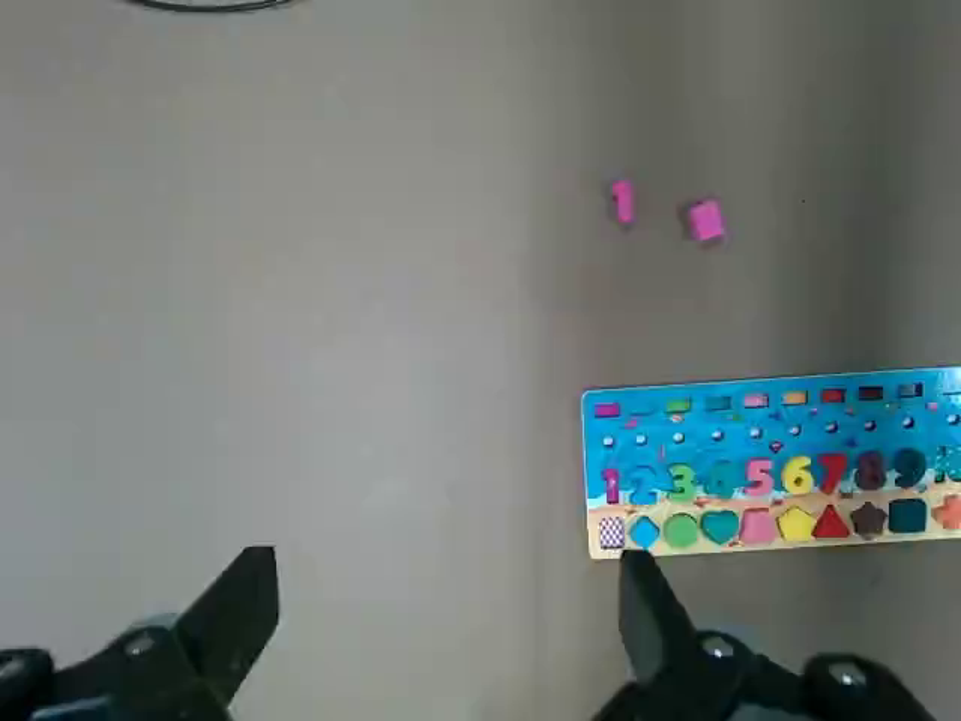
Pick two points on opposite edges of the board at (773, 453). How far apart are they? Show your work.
Actual span ~ 17.7 cm
Edges: (769, 379), (779, 547)
Span in the image = sqrt((779 - 769)**2 + (547 - 379)**2) = 168 px
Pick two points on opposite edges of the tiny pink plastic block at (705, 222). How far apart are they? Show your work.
Actual span ~ 3.6 cm
Edges: (702, 202), (709, 240)
Span in the image = sqrt((709 - 702)**2 + (240 - 202)**2) = 39 px
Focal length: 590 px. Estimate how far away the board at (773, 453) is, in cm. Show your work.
Depth = focal length * actual span / span in the image = 590 * 17.7 / 168 = 62.2 cm
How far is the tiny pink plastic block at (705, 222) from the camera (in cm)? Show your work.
Depth = focal length * actual span / span in the image = 590 * 3.6 / 39 = 54.5 cm
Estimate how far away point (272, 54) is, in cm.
54.6
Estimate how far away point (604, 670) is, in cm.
62.8
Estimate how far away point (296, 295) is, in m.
0.578
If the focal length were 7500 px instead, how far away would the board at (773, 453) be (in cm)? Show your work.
Depth = focal length * actual span / span in the image = 7500 * 17.7 / 168 = 790.2 cm
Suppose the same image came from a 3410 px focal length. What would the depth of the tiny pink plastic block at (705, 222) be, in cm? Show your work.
Depth = focal length * actual span / span in the image = 3410 * 3.6 / 39 = 314.8 cm
